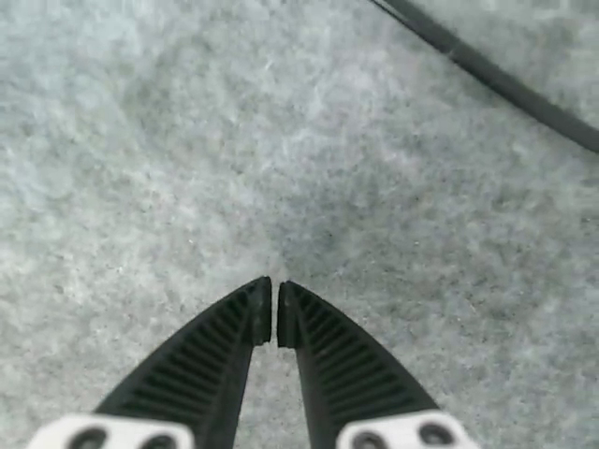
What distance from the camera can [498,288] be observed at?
135mm

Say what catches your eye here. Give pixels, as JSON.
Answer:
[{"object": "black cord", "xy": [487, 70]}]

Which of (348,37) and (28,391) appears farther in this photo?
(28,391)

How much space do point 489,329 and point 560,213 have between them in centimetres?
4.3

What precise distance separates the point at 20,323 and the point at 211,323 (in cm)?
7.2

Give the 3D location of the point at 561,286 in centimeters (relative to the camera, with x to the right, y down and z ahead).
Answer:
(8.1, 2.0, 13.5)

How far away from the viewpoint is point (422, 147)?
123mm

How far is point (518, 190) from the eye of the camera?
0.127 meters

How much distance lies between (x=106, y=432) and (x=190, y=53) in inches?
3.63

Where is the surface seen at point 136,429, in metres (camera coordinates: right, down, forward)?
(-0.029, 0.035, 0.071)

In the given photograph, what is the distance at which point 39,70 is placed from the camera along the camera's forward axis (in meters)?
0.114

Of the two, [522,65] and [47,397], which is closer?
[522,65]

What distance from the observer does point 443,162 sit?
12.4cm

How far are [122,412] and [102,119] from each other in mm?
79

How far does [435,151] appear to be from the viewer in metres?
0.123

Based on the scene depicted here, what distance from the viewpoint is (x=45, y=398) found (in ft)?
0.457

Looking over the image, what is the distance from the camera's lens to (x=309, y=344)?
0.101 meters
